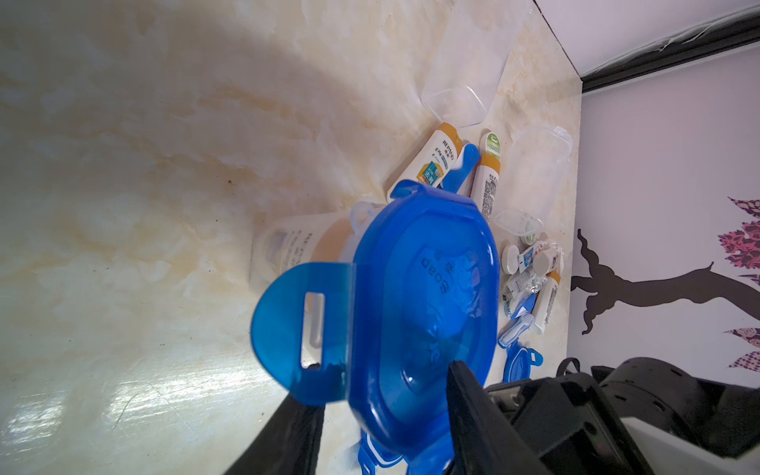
distance from camera to the white bottle at (436, 157):
11.1 in
lateral correction for the white bottle at (436, 157):
right
the lid at (418, 241) forward separation from the jaw tips along the approach axis:
0.8 in
L/R of the lid at (418, 241) w.r.t. gripper:
right
